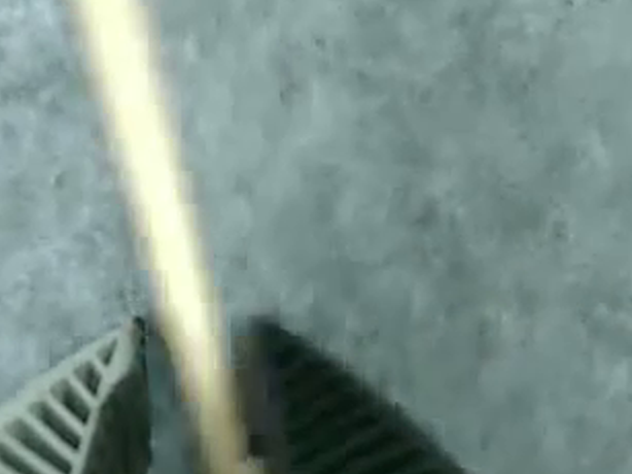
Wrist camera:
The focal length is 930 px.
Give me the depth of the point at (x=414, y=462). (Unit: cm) 9.8 centimeters from the camera.
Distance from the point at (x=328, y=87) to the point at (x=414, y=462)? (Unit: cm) About 4.6 centimeters apart.
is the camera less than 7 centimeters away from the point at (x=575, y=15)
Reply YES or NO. NO
